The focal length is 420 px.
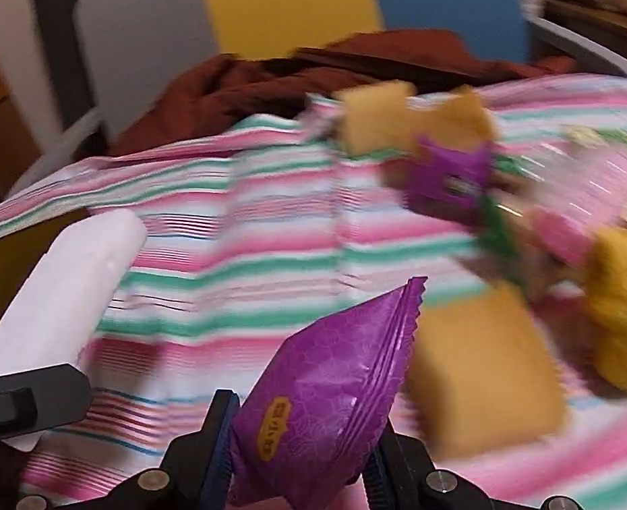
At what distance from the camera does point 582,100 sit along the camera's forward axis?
39.2 centimetres

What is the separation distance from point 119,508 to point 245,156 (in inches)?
15.39

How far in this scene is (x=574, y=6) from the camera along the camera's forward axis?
873 millimetres

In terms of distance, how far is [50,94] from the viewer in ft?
3.962

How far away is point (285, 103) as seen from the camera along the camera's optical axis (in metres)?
0.553

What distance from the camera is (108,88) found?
954 mm

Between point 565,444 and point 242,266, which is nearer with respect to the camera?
point 565,444

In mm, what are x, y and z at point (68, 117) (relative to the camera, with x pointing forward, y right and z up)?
(1070, -741, 440)

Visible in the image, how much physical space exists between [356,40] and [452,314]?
0.534 m

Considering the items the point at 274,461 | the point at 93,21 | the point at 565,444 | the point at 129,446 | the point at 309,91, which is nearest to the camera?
the point at 274,461

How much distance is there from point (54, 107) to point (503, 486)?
163.8 centimetres

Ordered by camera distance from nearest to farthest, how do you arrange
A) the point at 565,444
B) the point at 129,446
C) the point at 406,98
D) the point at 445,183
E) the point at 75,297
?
the point at 75,297, the point at 565,444, the point at 129,446, the point at 445,183, the point at 406,98

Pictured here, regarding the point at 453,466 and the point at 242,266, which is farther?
the point at 242,266

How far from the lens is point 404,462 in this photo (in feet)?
0.259

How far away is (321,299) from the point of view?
24.2cm

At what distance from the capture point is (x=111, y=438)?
0.195 m

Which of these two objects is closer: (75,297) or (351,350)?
(351,350)

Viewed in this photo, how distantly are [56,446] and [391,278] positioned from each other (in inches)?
8.95

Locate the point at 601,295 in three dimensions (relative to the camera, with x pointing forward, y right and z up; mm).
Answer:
(155, 131, -15)

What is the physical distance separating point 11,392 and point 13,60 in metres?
1.604

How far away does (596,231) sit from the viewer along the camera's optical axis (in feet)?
0.524

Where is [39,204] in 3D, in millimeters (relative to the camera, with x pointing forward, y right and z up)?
(495, -385, 81)

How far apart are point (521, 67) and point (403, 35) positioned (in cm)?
18.3
